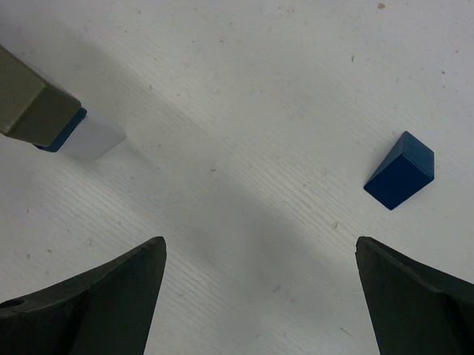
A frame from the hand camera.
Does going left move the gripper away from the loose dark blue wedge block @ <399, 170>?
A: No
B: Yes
B
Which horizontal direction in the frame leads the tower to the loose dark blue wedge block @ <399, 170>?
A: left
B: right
B
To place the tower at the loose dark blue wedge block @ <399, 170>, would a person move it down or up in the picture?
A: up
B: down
B
